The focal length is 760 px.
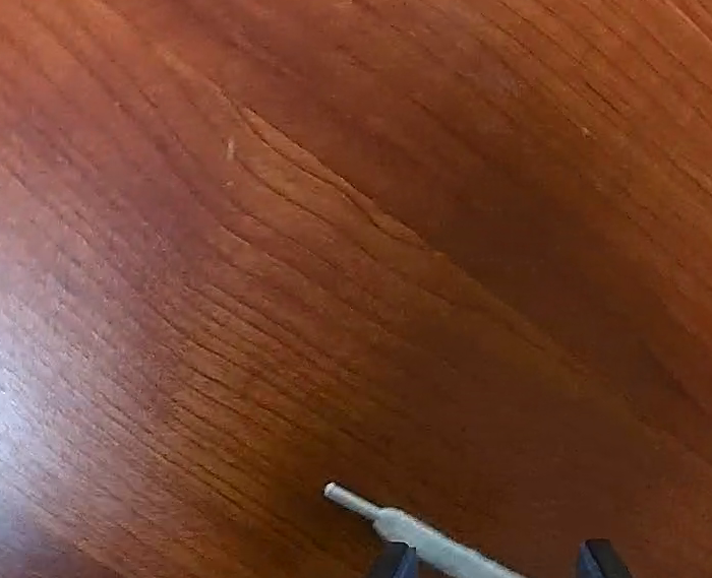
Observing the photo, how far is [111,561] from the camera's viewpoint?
0.162m

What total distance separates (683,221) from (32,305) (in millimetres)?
167

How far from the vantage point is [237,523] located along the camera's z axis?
0.554 ft

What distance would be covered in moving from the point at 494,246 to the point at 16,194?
0.114 m

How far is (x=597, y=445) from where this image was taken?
0.618 feet

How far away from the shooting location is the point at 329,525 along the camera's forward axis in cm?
17.3

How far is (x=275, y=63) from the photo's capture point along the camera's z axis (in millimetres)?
173

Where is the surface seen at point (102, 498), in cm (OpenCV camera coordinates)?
(-5.9, 4.5, 16.2)

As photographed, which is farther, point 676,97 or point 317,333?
point 676,97

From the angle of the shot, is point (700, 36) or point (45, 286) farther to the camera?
point (700, 36)

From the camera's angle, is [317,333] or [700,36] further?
[700,36]

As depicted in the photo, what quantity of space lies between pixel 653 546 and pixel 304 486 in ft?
0.328

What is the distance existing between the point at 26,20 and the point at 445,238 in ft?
0.378

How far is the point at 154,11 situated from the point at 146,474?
0.106 m

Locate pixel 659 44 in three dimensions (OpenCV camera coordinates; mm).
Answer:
(82, -71, 195)

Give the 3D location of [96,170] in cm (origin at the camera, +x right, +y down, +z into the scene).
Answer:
(-5.9, -2.7, 16.4)

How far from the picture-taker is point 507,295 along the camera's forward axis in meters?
0.184

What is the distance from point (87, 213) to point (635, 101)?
14.2cm

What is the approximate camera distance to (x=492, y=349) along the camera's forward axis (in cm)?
18.3

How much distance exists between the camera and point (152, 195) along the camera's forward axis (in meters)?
0.167

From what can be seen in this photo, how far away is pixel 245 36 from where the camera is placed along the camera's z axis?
17.2 cm
